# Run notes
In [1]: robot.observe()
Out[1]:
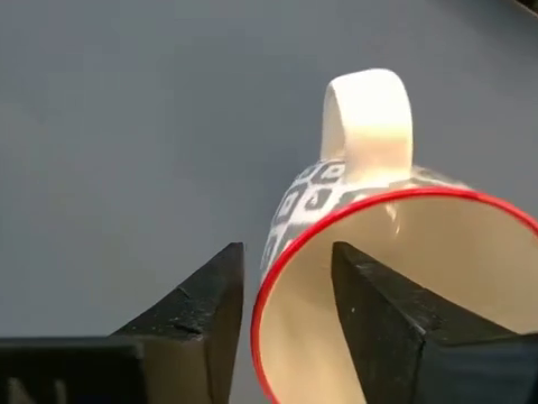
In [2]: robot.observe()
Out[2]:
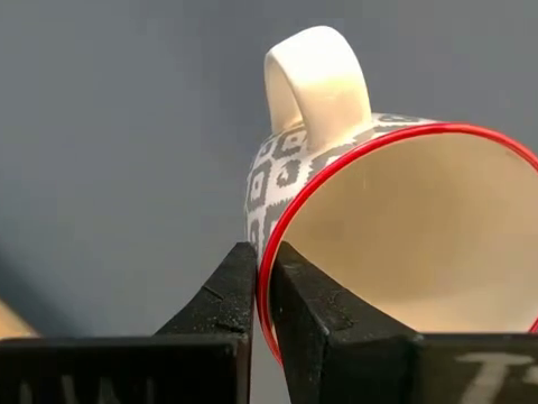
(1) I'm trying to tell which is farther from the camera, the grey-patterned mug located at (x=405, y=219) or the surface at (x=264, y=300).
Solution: grey-patterned mug located at (x=405, y=219)
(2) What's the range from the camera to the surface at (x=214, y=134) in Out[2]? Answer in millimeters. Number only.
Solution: 274
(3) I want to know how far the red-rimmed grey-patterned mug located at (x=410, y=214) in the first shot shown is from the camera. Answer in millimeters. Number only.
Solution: 132
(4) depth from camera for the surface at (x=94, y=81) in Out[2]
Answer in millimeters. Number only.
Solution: 266
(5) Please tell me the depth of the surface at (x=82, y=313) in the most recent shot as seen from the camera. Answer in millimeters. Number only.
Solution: 321
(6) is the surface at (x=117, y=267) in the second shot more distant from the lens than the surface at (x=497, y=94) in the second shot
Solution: Yep
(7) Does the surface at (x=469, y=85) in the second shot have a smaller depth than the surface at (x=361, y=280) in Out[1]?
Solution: Nope
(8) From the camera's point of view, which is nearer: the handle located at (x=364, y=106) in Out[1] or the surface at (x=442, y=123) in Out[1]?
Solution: handle located at (x=364, y=106) in Out[1]
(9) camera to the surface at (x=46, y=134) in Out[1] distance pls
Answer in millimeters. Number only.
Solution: 203
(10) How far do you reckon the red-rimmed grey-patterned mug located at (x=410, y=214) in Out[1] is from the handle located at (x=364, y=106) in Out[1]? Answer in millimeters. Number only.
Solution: 47
